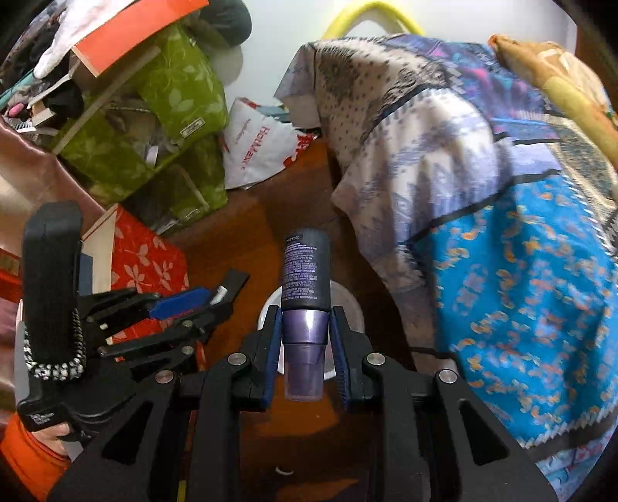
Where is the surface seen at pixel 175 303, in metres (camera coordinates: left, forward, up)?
(0.101, 0.169, -0.038)

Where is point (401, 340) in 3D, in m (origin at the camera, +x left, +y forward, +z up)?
(-0.239, 0.509, -0.201)

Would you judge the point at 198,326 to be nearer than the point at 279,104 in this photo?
Yes

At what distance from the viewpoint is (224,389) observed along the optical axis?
6.2 cm

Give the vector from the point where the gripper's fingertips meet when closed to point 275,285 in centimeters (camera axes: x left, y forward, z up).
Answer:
(7.4, 51.8, -4.6)

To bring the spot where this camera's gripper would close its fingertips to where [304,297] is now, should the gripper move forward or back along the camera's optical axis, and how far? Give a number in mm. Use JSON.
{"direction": "back", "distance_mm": 19}

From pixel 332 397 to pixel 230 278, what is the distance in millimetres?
447

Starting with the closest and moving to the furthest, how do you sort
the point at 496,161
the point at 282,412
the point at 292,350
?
the point at 292,350 → the point at 496,161 → the point at 282,412

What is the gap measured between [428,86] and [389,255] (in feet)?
0.577

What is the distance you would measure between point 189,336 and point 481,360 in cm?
22.5

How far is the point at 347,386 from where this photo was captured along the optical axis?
0.068m

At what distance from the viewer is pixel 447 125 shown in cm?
14.9

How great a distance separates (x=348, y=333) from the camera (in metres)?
0.092

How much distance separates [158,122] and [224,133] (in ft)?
1.061

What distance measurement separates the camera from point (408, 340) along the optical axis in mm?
254

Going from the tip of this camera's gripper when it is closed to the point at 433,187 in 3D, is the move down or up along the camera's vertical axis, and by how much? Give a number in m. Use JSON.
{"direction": "up", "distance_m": 0.094}

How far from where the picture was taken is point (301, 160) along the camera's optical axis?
82.5 centimetres

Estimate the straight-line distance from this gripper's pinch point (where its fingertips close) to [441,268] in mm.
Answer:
128

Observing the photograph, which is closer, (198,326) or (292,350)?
(292,350)

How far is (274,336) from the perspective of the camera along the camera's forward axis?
0.095 meters

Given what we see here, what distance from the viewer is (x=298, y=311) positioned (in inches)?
4.27

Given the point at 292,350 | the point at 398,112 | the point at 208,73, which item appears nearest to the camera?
the point at 292,350

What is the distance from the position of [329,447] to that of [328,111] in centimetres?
70.4

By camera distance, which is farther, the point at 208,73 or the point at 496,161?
the point at 208,73

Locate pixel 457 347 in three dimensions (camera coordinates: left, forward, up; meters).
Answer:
(-0.133, 0.161, -0.079)

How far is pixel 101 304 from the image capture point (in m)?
0.131

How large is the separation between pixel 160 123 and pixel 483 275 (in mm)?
637
